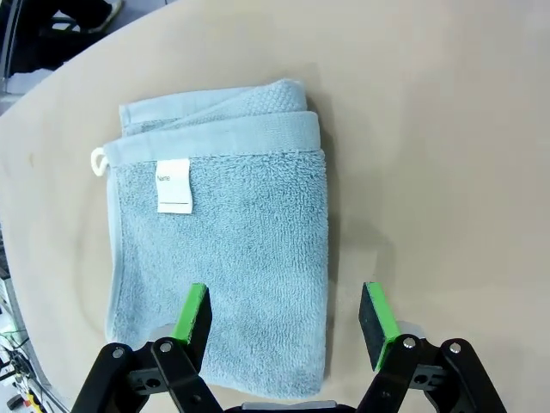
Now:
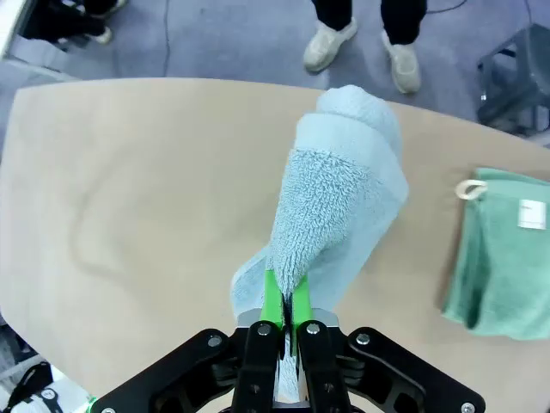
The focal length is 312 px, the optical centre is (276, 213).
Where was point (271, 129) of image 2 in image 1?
[362, 23]
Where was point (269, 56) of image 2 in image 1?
hidden
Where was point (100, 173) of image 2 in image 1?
[83, 196]
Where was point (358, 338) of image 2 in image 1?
on the gripper
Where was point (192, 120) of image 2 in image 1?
[195, 56]
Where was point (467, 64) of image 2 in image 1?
out of view
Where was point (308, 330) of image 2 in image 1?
on the gripper
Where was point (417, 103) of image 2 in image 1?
hidden
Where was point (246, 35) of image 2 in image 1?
out of view
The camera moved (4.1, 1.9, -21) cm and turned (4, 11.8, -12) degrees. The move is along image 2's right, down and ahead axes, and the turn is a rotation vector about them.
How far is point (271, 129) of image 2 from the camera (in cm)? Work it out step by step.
In image 1: (362, 23)
Lens distortion: too large to triangulate
Depth ≈ 36.3 cm
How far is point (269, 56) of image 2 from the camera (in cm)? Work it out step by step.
In image 1: hidden, so can't triangulate
Depth ≈ 127.4 cm
